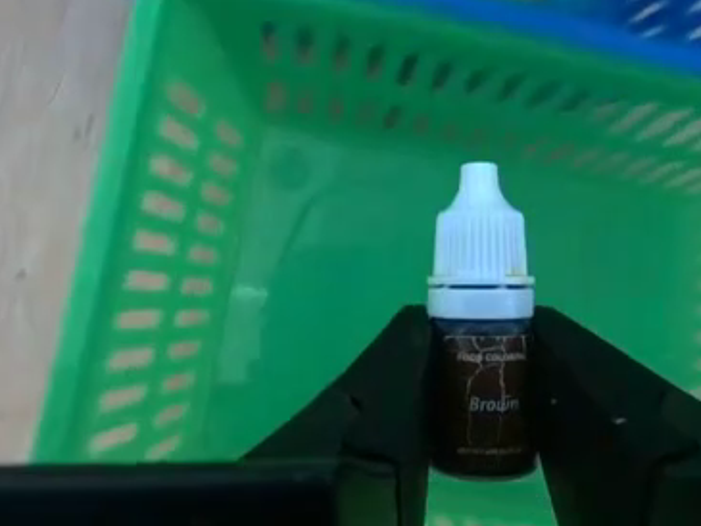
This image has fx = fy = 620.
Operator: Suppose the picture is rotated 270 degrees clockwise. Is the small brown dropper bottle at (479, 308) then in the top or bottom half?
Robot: top
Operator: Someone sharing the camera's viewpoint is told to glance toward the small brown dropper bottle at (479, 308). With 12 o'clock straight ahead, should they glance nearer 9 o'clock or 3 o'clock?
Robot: 3 o'clock
